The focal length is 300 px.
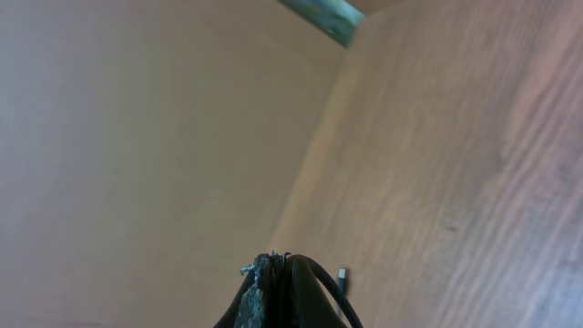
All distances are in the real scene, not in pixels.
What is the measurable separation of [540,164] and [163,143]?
0.511 meters

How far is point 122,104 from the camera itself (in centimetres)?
48.0

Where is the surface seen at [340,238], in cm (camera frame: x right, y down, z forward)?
(7.5, 11.2, 43.6)

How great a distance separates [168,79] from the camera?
50.1 cm

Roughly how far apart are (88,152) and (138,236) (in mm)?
166

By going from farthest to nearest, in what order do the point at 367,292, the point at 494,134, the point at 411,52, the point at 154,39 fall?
1. the point at 154,39
2. the point at 411,52
3. the point at 367,292
4. the point at 494,134

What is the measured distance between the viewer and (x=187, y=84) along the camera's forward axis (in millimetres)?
514

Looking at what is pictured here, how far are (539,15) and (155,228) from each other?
0.610m

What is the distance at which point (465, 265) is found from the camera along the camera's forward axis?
276mm

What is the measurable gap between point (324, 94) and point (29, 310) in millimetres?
643

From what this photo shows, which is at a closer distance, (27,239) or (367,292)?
(367,292)

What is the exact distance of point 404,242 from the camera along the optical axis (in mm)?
340

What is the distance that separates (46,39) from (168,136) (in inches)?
8.39

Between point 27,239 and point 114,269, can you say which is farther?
point 114,269

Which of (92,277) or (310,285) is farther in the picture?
(92,277)

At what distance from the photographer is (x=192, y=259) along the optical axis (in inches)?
22.31

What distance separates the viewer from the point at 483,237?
270 mm

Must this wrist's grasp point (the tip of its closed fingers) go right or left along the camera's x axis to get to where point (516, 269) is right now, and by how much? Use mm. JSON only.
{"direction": "right", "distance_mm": 188}

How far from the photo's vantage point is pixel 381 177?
407mm

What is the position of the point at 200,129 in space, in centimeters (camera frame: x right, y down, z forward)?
(-16.0, -5.9, 53.6)

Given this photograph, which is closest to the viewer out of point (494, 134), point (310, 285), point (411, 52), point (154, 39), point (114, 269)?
point (310, 285)

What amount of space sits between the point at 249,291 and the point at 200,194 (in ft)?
1.676

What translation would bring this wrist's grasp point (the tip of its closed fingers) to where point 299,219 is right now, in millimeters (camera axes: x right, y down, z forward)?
(19, 70, 454)

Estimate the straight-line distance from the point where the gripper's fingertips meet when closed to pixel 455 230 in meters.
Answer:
0.263

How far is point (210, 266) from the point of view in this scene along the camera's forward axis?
1.910 feet

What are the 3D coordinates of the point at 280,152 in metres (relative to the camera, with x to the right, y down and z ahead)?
(-0.018, -0.020, 0.599)

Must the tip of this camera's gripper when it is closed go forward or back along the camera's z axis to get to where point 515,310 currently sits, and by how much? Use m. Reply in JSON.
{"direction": "forward", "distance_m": 0.138}
